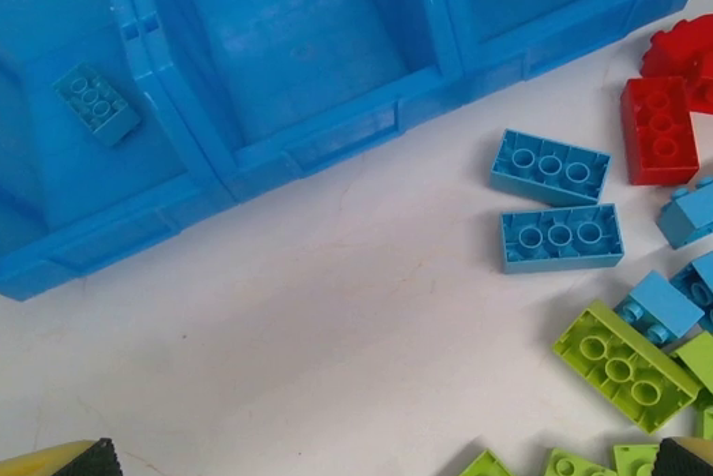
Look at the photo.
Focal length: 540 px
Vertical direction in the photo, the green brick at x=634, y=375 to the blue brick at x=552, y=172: up.
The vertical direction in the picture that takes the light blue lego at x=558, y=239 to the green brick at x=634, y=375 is down.
